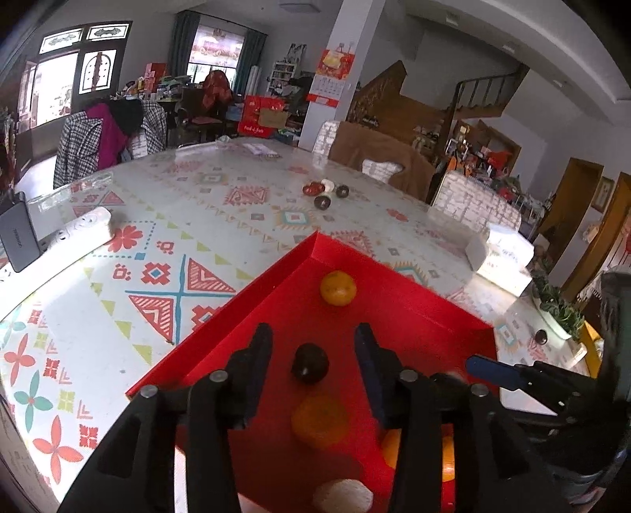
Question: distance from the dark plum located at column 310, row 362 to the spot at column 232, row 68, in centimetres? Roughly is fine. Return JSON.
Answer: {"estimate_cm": 619}

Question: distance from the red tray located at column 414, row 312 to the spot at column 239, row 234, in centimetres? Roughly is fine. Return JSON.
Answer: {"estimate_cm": 21}

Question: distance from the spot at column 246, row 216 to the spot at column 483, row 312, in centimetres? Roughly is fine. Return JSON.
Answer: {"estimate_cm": 36}

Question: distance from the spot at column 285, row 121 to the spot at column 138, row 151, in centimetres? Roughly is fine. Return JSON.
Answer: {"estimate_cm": 197}

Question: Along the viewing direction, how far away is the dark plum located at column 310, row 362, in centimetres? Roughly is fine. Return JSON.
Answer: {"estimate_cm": 15}

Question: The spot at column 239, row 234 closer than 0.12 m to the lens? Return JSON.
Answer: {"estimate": false}

